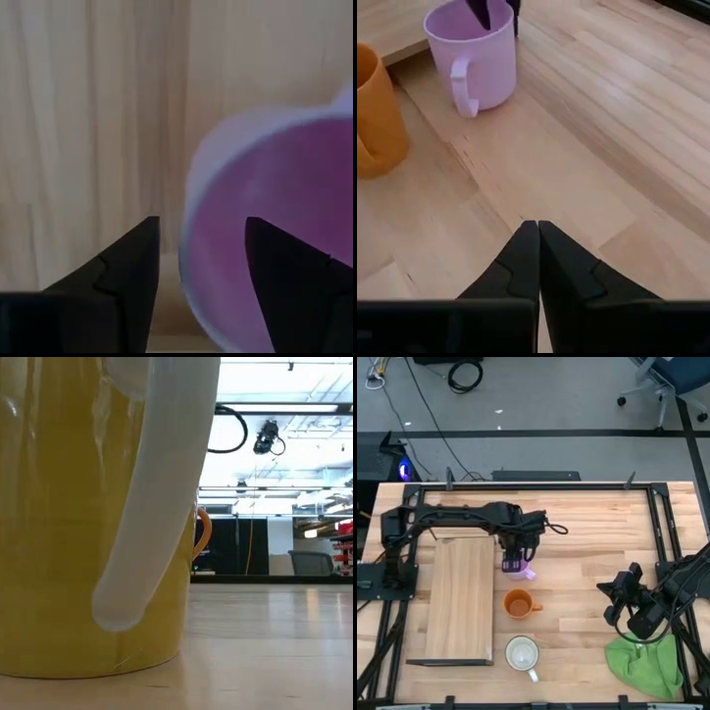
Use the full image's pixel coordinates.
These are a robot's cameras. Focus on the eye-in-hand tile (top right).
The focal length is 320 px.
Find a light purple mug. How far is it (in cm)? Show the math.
Location: (475, 56)
Edge pixels: (433, 58), (516, 58)
Span in the image = 516 - 433 = 83 px
Physical span ~ 8.1 cm
Depth = focal length * physical span / span in the image = 320 * 8.1 / 83 = 31.2 cm
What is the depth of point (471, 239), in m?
0.265
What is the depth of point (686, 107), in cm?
34.0
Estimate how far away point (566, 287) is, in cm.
7.0
